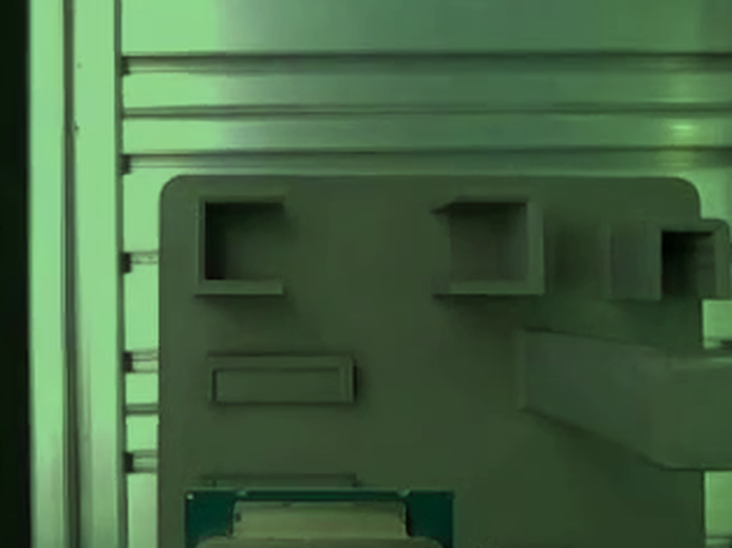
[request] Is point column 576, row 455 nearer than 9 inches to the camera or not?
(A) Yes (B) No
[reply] (B) No
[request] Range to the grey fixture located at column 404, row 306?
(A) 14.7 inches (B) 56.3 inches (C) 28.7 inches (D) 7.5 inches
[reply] (A) 14.7 inches
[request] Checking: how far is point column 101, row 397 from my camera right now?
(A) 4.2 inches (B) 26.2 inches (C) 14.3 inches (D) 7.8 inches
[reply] (C) 14.3 inches
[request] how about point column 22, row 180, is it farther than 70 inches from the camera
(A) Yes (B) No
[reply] (B) No
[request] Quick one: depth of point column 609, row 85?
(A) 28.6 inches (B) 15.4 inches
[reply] (B) 15.4 inches
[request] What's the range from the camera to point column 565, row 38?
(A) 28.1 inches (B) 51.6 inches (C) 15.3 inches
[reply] (C) 15.3 inches
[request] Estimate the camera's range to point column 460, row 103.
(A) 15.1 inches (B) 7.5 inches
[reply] (A) 15.1 inches
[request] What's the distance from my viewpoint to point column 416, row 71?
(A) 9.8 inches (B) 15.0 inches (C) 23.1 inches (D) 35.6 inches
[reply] (B) 15.0 inches
